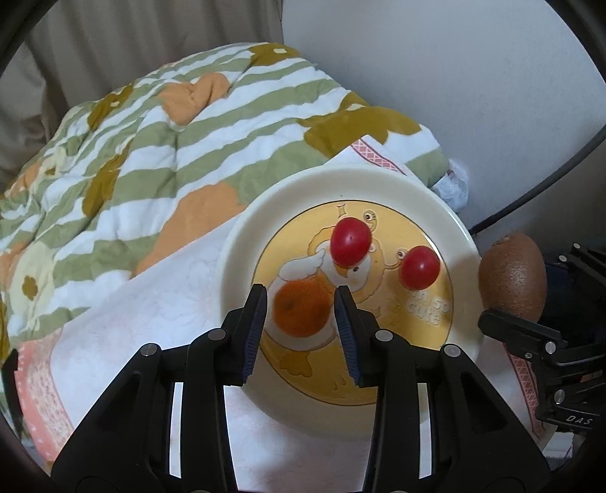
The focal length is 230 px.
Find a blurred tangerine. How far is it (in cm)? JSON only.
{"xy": [300, 309], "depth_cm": 13.9}
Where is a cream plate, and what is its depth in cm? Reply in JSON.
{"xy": [237, 261], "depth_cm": 15.0}
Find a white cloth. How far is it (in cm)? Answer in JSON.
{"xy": [159, 303], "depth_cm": 16.0}
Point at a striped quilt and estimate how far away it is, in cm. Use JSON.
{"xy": [151, 132], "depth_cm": 42.5}
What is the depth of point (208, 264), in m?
0.181
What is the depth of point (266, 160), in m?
0.392
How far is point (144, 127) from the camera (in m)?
0.428
